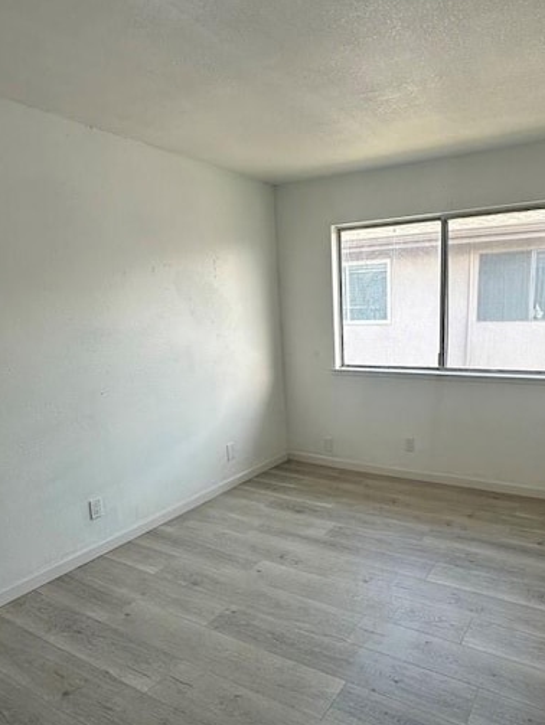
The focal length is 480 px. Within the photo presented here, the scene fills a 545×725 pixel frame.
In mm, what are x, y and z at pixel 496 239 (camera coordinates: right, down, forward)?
(1641, -868, 3368)

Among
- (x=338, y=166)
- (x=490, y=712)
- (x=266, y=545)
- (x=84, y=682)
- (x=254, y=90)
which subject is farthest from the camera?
(x=338, y=166)

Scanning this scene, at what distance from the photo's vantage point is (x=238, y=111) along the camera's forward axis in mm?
2675

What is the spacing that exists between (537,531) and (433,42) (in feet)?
8.82

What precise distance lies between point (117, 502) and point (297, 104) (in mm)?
2530

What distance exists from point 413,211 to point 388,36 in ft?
6.05

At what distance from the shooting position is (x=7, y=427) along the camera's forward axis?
2621 mm

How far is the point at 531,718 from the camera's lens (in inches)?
58.6

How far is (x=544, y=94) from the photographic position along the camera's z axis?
2.36 metres

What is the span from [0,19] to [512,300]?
3.13 m

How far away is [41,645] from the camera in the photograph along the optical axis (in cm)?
220

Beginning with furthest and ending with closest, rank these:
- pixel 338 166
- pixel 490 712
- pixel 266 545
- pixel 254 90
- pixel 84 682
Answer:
pixel 338 166
pixel 266 545
pixel 254 90
pixel 84 682
pixel 490 712

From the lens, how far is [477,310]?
350 cm

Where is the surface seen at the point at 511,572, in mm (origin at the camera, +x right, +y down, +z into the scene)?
(1299, 1148, 2357)

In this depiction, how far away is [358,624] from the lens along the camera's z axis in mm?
2089

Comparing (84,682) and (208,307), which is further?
(208,307)

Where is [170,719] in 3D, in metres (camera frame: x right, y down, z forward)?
(-0.36, 1.31, 1.70)

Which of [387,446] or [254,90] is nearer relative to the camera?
[254,90]

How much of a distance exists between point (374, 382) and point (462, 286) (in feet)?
3.43

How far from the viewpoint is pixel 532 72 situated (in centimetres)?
214

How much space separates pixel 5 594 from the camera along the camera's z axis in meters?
2.57

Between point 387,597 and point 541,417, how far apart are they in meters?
1.85
